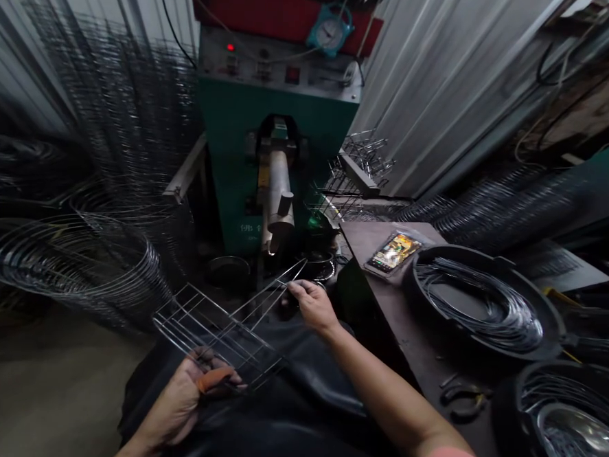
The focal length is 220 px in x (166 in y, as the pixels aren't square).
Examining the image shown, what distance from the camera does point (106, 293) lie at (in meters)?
0.48

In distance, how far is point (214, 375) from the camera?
0.28 meters

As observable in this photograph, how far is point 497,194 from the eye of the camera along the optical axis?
127.3 cm

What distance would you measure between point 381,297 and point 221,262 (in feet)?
2.41

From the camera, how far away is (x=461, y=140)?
1.33 meters

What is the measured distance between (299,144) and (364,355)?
571 mm

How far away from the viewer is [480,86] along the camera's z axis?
1.04m

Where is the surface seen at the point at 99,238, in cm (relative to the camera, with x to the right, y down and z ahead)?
(-57.0, 3.7, 58.6)

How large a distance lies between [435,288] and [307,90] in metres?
0.78

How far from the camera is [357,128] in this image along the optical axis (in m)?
1.16

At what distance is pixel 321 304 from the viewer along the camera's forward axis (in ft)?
1.13

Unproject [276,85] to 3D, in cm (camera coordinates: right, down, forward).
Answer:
(-5.9, -39.9, 45.5)

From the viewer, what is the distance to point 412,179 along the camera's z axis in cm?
159.0

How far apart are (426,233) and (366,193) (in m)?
0.58

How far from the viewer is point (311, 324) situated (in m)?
0.34

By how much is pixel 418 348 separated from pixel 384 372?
316 millimetres

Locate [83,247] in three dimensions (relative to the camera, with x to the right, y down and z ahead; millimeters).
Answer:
(-627, 70, 595)

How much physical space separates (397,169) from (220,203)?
1282 millimetres
